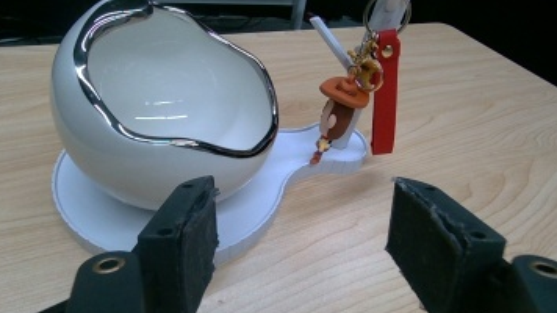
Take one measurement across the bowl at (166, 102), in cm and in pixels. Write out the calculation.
Real size ~ 12.0 cm
Edge pixels: (60, 46), (254, 172)
Size in the image = sqrt((254 - 60)**2 + (172 - 46)**2) = 231 px
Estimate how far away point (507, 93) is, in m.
0.470
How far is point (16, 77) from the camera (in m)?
0.329
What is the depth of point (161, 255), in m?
0.070
